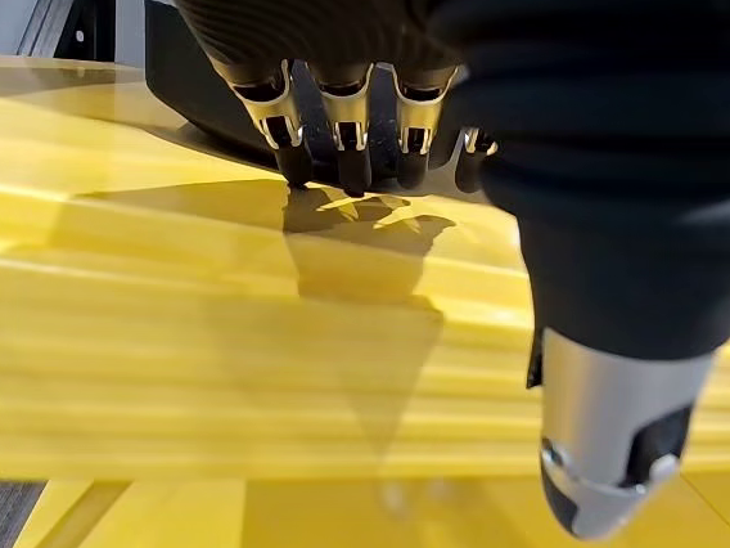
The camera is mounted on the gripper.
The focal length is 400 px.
A string stretched from the point at (467, 117) to the point at (431, 118) would measure 8.9 cm.
The z-distance from the camera to the point at (206, 256) is 8.0 cm.
The point at (174, 211) has a depth from the camera of 8.3 cm.
From the point at (100, 403) to the point at (330, 94) it is 11.1 cm.
The distance between the lens and the point at (467, 117) is 6.2 cm.
